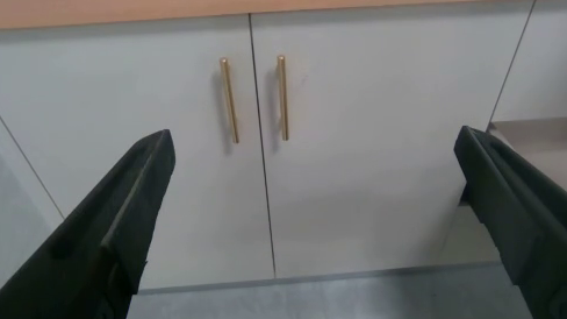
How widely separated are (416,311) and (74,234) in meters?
1.049

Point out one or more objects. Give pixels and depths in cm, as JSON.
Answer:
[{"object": "cabinet doors", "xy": [384, 142], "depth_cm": 66.9}]

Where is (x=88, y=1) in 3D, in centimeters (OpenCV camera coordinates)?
(-25.5, -20.7, 50.6)

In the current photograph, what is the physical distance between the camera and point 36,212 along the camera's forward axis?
0.711 m

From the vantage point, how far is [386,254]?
2.975 feet

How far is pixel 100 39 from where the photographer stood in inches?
20.03

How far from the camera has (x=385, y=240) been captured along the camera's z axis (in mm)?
869

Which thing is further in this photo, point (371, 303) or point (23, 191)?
point (371, 303)

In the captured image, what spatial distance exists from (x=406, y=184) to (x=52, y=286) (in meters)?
0.733

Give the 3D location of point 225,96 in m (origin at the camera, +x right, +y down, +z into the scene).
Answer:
(-0.081, -0.090, 0.545)

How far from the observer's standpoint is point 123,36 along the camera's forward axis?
1.668ft

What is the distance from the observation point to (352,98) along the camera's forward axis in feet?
1.975

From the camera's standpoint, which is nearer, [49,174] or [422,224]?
[49,174]

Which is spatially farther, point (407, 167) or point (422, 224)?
point (422, 224)

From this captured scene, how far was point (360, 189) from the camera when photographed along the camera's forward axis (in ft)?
2.450

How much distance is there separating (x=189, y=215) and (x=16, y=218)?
28.9 centimetres

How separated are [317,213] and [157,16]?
0.478m

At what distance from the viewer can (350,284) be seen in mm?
1042
